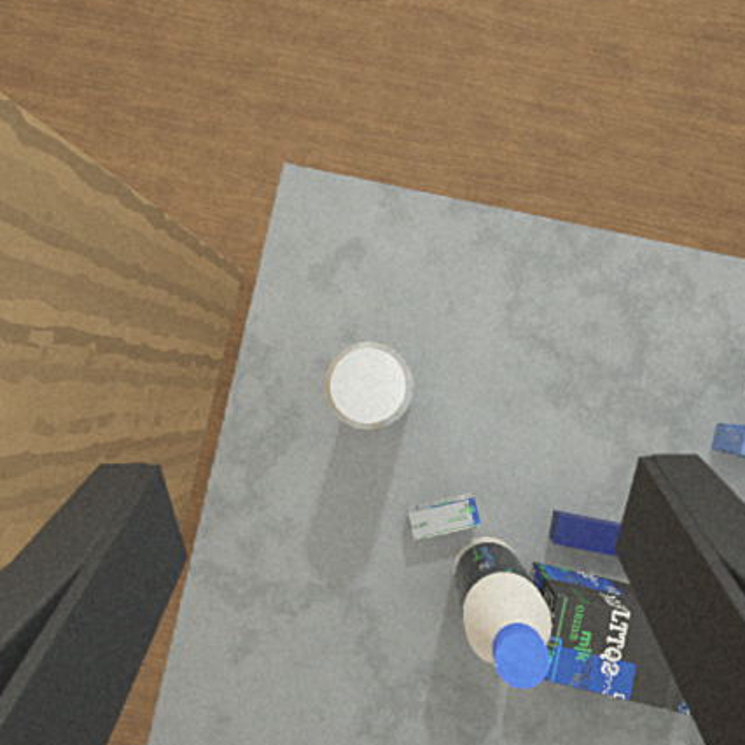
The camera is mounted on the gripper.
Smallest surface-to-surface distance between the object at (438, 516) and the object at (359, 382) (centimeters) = 7.4
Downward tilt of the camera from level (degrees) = 84
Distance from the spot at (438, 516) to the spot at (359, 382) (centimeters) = 15.5
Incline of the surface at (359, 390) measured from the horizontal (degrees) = 0
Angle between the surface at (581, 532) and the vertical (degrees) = 90
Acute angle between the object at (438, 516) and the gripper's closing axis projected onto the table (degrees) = 12
